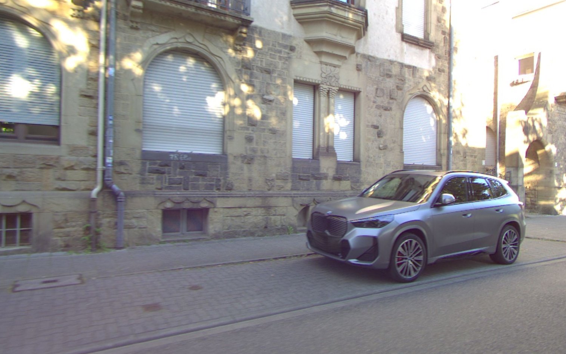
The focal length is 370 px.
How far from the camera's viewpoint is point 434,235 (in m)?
5.72

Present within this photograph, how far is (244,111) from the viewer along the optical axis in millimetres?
8329

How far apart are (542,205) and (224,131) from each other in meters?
14.8

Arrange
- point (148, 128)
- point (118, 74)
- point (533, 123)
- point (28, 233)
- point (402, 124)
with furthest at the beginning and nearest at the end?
1. point (533, 123)
2. point (402, 124)
3. point (148, 128)
4. point (118, 74)
5. point (28, 233)

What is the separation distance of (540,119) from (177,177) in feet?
50.6

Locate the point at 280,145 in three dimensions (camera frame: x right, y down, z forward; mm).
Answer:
(-80, -742, 8852)

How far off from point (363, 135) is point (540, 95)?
10.5 meters

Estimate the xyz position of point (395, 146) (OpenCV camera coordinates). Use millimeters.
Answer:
(3329, -871, 11015)

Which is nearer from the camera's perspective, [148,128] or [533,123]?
[148,128]

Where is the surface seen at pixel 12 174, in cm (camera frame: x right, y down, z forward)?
(-454, -4, 608)

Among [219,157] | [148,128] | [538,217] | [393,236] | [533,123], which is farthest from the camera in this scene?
[533,123]

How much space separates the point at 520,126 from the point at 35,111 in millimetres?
16160

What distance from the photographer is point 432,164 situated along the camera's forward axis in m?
12.0

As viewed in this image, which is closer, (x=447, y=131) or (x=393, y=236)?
(x=393, y=236)

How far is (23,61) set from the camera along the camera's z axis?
6291 mm

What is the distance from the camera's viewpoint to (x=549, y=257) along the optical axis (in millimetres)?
7416

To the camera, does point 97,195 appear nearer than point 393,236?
No

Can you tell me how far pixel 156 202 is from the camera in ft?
23.9

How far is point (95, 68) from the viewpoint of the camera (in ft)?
21.8

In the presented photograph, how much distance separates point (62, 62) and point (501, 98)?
18226 millimetres

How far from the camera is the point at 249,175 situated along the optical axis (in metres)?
8.44

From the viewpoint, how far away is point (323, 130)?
9.72 m

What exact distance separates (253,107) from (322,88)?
2.17 m
